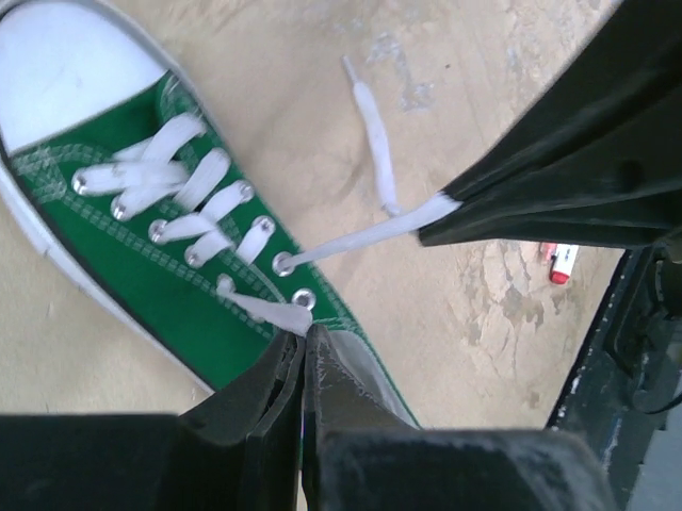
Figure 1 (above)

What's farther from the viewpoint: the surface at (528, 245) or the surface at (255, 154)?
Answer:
surface at (528, 245)
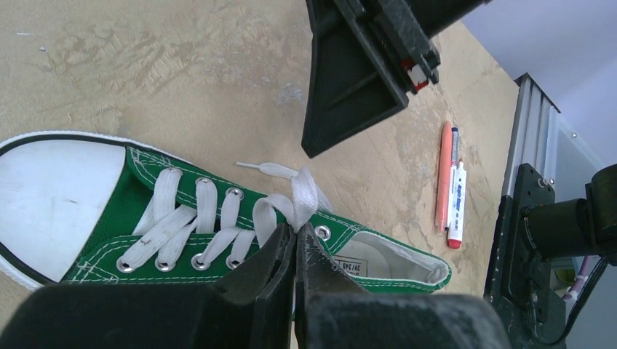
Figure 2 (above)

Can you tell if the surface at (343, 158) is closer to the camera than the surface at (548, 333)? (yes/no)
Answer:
Yes
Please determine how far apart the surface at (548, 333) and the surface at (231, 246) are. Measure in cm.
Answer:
37.7
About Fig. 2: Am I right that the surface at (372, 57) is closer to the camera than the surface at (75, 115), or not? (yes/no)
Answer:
Yes
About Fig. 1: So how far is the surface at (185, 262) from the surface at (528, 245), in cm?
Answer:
27.1
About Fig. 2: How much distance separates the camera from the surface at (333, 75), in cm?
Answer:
18.5
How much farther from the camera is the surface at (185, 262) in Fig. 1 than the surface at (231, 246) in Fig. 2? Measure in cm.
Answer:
2.8
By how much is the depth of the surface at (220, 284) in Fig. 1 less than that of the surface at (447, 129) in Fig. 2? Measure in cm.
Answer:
18.6
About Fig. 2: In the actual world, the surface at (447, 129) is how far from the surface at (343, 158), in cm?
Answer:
16.1
